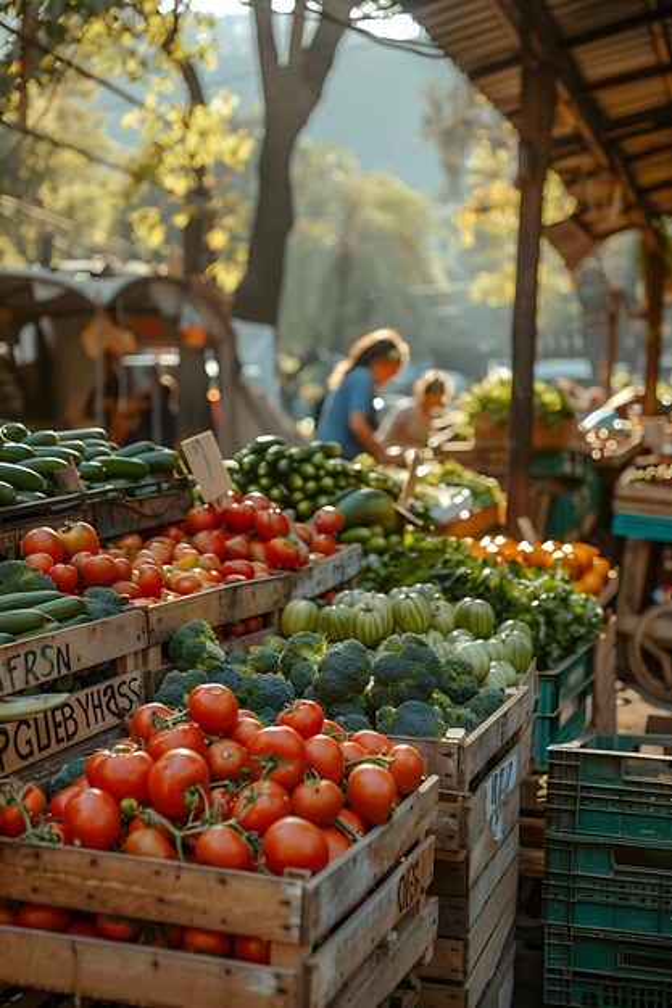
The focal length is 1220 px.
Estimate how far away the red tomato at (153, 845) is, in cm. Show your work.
Endpoints: (123, 844), (175, 851)
Actual size ≈ 12.4 cm
Size in pixels = sqrt((175 - 123)^2 + (851 - 844)^2) = 52 px
Distance = focal length * actual size / size in pixels = 1220 * 12.4 / 52 = 290.9 cm
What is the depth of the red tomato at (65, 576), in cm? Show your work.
Endpoints: (48, 574), (78, 574)
Actual size ≈ 10.6 cm
Size in pixels = 78 - 48 = 30 px
Distance = focal length * actual size / size in pixels = 1220 * 10.6 / 30 = 431.1 cm
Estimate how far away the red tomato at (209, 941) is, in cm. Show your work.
Endpoints: (182, 939), (231, 947)
Actual size ≈ 11.6 cm
Size in pixels = sqrt((231 - 182)^2 + (947 - 939)^2) = 50 px
Distance = focal length * actual size / size in pixels = 1220 * 11.6 / 50 = 283.0 cm
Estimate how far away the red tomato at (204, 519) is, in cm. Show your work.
Endpoints: (185, 519), (219, 519)
Actual size ≈ 16.0 cm
Size in pixels = 219 - 185 = 34 px
Distance = focal length * actual size / size in pixels = 1220 * 16.0 / 34 = 574.1 cm
